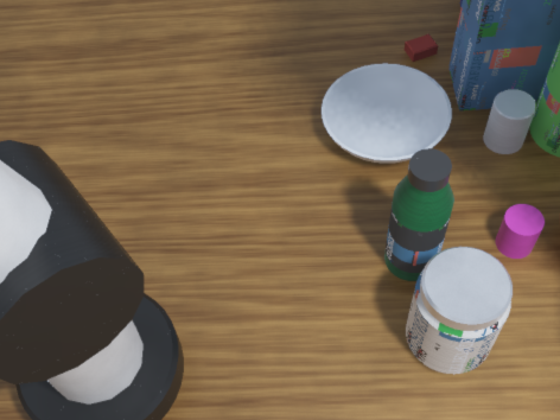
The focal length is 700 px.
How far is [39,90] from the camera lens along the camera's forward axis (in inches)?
30.35

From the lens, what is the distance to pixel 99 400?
53.1cm

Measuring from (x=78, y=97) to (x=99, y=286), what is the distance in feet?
1.374

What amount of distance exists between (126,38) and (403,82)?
32.2 centimetres

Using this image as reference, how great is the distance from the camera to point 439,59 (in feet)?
2.501

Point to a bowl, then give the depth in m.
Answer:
(386, 113), 0.720 m

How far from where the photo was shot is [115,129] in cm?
73.3

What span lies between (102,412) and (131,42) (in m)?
0.446

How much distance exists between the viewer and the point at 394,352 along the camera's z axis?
0.581 metres

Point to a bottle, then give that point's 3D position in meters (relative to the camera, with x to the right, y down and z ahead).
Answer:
[419, 214], at (0.104, 0.003, 0.536)

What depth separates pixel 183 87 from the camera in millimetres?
761

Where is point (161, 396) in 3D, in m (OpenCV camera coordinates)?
(-0.091, 0.144, 0.536)

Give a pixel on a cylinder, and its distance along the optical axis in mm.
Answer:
(519, 230), 596 mm

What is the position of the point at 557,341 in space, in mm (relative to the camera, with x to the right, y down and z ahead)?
(224, 106, 581)

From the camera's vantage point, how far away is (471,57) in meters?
0.662

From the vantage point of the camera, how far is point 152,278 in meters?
0.631
